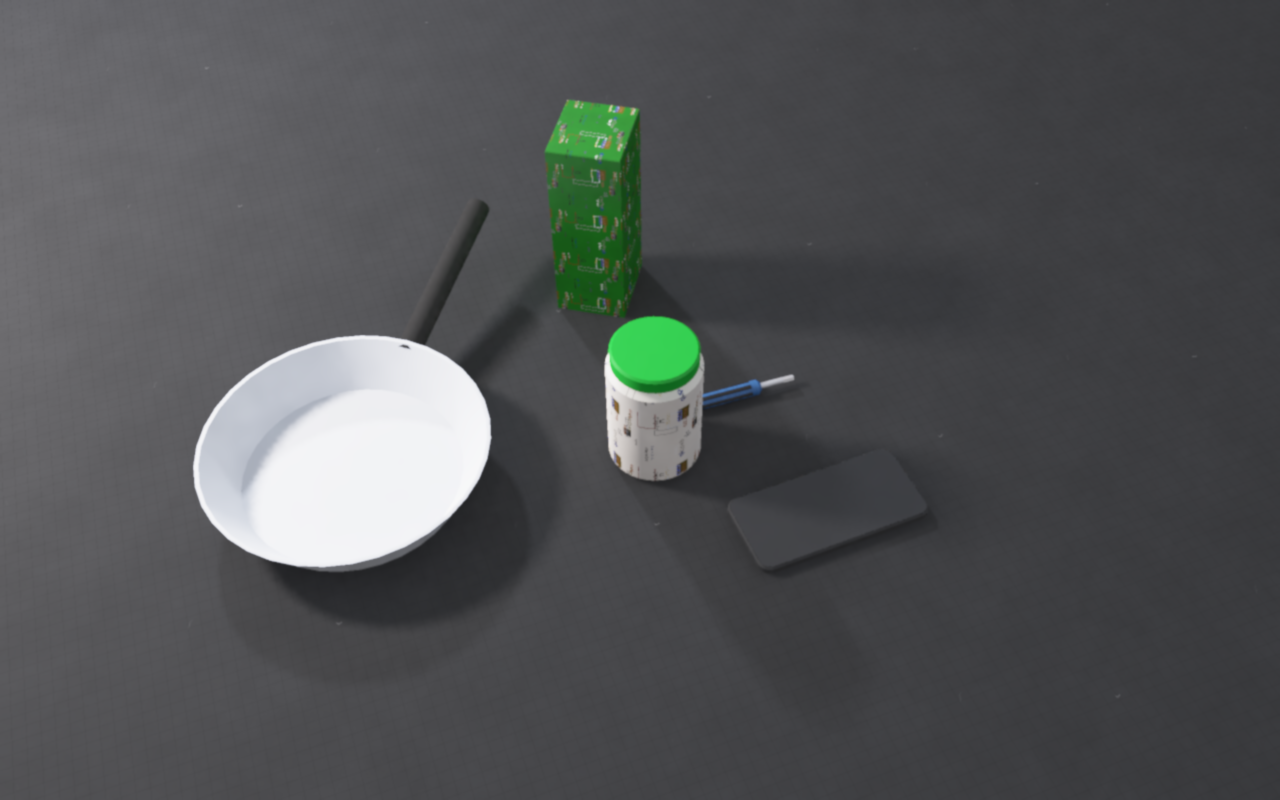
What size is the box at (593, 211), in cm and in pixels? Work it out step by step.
Physical size ≈ 19.7 cm
Edge pixels: (592, 103), (594, 312)
Size in the image = sqrt((594 - 592)^2 + (312 - 103)^2) = 209 px
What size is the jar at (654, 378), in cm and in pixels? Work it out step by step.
Physical size ≈ 13.8 cm
Edge pixels: (654, 317), (654, 479)
Size in the image = 479 - 317 = 162 px
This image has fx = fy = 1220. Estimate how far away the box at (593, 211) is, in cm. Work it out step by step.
Depth = focal length * physical size / size in the image = 1220 * 19.7 / 209 = 115.0 cm
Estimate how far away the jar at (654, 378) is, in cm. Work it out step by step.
Depth = focal length * physical size / size in the image = 1220 * 13.8 / 162 = 103.9 cm
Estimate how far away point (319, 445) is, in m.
1.053
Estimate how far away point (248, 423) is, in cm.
104.9
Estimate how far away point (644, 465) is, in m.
1.008
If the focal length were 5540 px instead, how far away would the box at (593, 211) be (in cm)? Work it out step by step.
Depth = focal length * physical size / size in the image = 5540 * 19.7 / 209 = 522.2 cm
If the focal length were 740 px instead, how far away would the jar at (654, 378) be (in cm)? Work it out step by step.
Depth = focal length * physical size / size in the image = 740 * 13.8 / 162 = 63.0 cm
